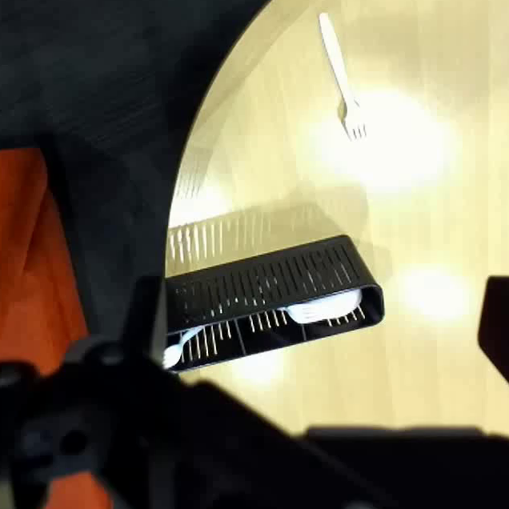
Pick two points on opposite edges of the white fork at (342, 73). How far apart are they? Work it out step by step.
Actual size: about 13.8 cm
Edge pixels: (327, 14), (359, 139)
Size in the image = sqrt((359 - 327)^2 + (139 - 14)^2) = 129 px
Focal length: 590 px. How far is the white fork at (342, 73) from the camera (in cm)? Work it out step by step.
Distance = focal length * actual size / size in the image = 590 * 13.8 / 129 = 63.1 cm
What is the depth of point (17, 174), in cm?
101.3
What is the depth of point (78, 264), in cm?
136.9
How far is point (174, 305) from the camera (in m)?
0.703
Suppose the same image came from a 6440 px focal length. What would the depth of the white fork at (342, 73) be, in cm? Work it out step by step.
Distance = focal length * actual size / size in the image = 6440 * 13.8 / 129 = 688.9 cm
